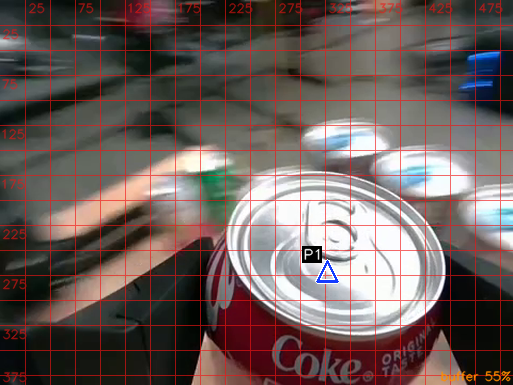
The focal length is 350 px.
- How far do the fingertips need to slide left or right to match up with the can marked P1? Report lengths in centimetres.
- 0.3cm left
